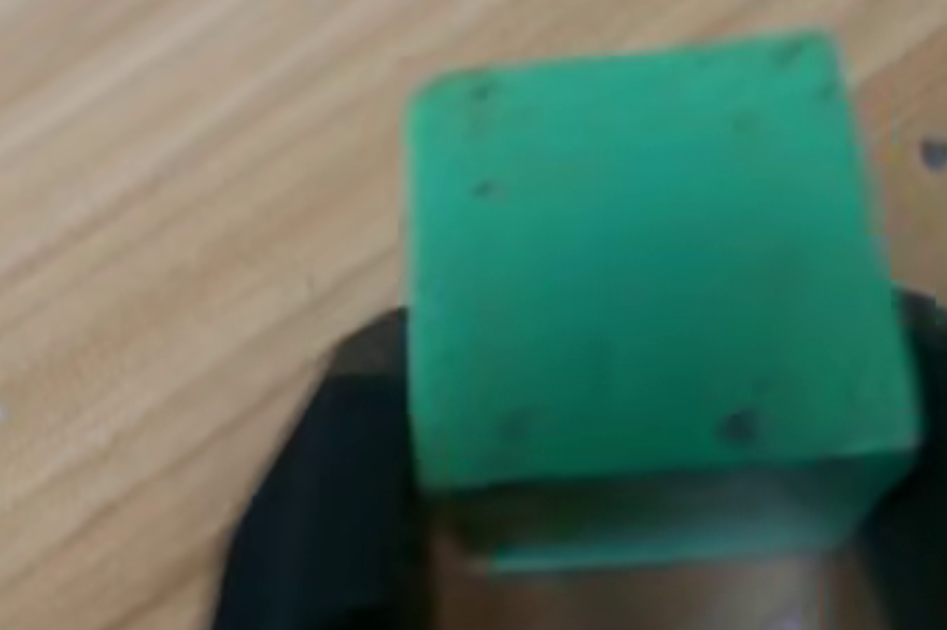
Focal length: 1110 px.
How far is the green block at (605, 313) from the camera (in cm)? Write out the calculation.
Actual size ≈ 3.9 cm
Opposite edges: (409, 336), (891, 281)
Apparent size = sqrt((891 - 409)^2 + (336 - 281)^2) = 485 px
Distance = focal length * actual size / apparent size = 1110 * 3.9 / 485 = 8.9 cm
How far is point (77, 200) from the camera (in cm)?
15.0
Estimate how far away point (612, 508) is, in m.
0.096
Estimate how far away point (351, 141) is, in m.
0.148
